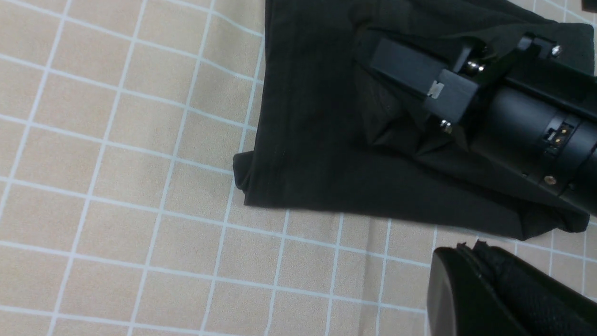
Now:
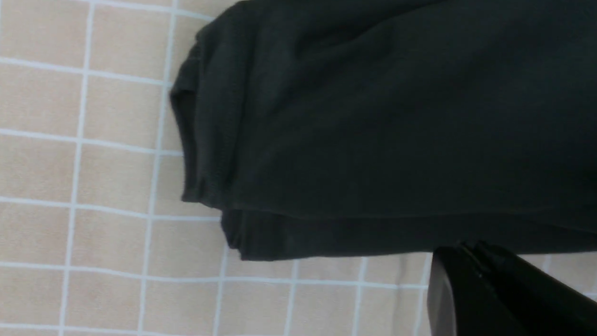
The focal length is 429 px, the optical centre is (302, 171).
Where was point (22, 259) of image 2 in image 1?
[51, 180]
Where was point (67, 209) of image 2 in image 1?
[104, 142]
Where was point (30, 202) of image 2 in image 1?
[73, 130]
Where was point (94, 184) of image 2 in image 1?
[132, 124]
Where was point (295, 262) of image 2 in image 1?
[287, 218]
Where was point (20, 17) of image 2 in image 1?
out of view
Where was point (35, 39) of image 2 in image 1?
[111, 8]
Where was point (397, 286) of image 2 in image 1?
[367, 253]
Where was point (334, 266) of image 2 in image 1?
[318, 227]
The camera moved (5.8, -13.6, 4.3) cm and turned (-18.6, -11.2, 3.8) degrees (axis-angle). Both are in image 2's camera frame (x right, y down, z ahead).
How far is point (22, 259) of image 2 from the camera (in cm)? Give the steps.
Match in image 1: (51, 180)
Lens distortion: small
Corrected for the turn = (51, 180) rotated by (18.6, 11.2, -3.8) degrees = (143, 55)
Parallax in y = 55 − 259 = -204 px
Pixels from centre = 55 − 171 = -116 px
Depth = (focal length × move down − pixels from centre × move ahead) / parallax = (429 × (-13.6) − (-116) × 4.3) / (-204) = (-5834.4 − (-498.8)) / (-204) = -5335.6 / (-204) = 26.2 cm
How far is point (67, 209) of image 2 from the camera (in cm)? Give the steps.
Match in image 1: (104, 142)
Lens distortion: small
Corrected for the turn = (104, 142) rotated by (18.6, 11.2, -3.8) degrees = (183, 12)
Parallax in y = 12 − 209 = -197 px
Pixels from centre = 12 − 171 = -159 px
Depth = (focal length × move down − pixels from centre × move ahead) / parallax = (429 × (-13.6) − (-159) × 4.3) / (-197) = (-5834.4 − (-683.7)) / (-197) = -5150.7 / (-197) = 26.1 cm
